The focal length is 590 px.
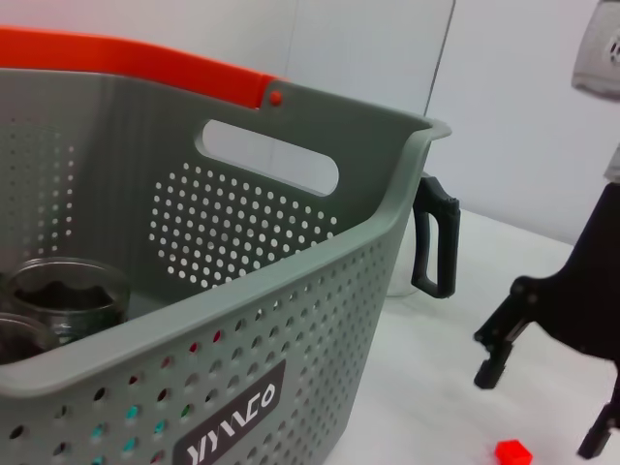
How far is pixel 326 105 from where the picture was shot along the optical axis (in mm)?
360

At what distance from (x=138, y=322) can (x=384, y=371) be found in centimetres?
32.3

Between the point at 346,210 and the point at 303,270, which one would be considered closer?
the point at 303,270

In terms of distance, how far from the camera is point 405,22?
0.79 meters

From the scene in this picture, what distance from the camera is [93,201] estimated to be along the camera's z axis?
1.405ft

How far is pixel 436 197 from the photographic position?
0.51 meters

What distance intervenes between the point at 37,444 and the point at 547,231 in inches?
33.63

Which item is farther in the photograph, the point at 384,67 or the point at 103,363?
the point at 384,67

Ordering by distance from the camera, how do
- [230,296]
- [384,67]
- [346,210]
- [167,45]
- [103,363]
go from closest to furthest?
[103,363] < [230,296] < [346,210] < [167,45] < [384,67]

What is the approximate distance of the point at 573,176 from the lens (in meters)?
0.84

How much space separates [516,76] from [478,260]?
0.30 meters

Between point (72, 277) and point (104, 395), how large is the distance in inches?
11.14

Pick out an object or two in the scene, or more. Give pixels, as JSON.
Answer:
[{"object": "black handle", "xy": [433, 247]}, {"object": "red block", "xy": [514, 451]}]

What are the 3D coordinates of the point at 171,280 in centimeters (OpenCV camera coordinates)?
(-9.9, 3.5, 44.7)

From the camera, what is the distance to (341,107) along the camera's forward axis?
1.162ft

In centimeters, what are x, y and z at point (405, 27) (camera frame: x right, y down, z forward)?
(13.7, -27.7, 79.7)

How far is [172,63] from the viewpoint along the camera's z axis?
407 mm

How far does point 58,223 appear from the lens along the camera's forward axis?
16.25 inches
